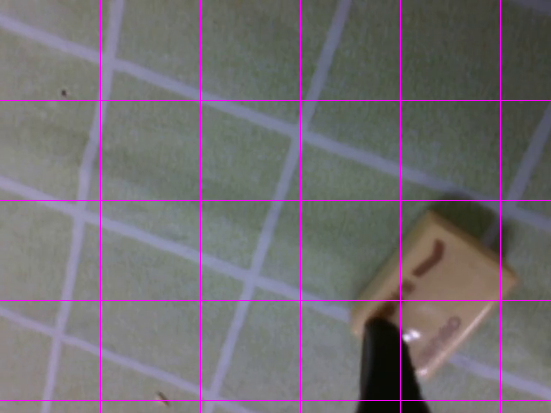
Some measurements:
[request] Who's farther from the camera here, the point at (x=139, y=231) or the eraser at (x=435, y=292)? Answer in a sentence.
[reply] Measured from the camera, the farther of the point at (x=139, y=231) and the eraser at (x=435, y=292) is the point at (x=139, y=231).
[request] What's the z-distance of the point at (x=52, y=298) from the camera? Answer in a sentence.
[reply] In camera coordinates, the point at (x=52, y=298) has a depth of 0.154 meters.
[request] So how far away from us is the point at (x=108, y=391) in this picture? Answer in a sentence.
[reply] The distance from the camera to the point at (x=108, y=391) comes out to 0.161 meters.
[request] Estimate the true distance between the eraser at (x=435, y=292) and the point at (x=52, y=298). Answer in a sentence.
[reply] The eraser at (x=435, y=292) and the point at (x=52, y=298) are 0.107 meters apart.
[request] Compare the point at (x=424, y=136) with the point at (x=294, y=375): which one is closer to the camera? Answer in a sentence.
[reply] In this photo, of the point at (x=424, y=136) and the point at (x=294, y=375), the one closer to the camera is the point at (x=424, y=136).
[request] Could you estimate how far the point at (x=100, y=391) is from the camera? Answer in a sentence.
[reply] From where the picture was taken, the point at (x=100, y=391) is about 0.161 meters away.
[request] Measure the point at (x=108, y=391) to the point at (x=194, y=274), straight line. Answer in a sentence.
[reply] The point at (x=194, y=274) lies at a distance from the point at (x=108, y=391) of about 0.051 meters.
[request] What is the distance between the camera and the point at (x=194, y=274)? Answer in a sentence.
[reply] The estimated depth of the point at (x=194, y=274) from the camera is 0.143 meters.
